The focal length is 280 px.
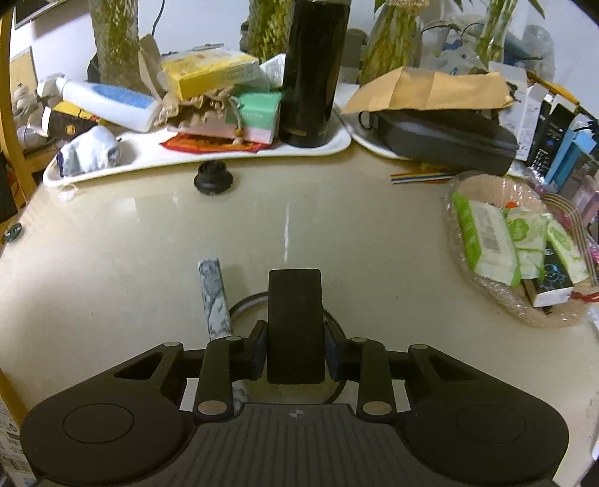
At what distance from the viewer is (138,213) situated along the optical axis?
0.808 ft

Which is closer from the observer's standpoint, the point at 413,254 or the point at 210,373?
the point at 210,373

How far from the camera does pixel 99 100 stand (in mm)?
272

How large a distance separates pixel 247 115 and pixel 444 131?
225 millimetres

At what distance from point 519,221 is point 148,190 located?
0.407 meters

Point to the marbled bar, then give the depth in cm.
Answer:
(215,300), 17.5 cm

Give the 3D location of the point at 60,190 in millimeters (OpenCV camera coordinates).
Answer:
(-300, -89, 254)

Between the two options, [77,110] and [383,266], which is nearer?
[383,266]

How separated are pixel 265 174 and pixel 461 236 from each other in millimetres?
213

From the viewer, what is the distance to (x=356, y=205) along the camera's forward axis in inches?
10.85

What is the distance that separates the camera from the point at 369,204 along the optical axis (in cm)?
27.9

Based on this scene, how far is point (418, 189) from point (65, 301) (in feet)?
1.270

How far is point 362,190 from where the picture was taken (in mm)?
294

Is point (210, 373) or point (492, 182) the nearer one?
point (210, 373)

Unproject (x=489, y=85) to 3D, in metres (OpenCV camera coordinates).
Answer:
(0.224, -0.202, 0.219)

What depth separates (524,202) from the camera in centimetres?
28.5

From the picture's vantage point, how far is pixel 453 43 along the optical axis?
66.1cm

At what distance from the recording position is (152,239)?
0.228m
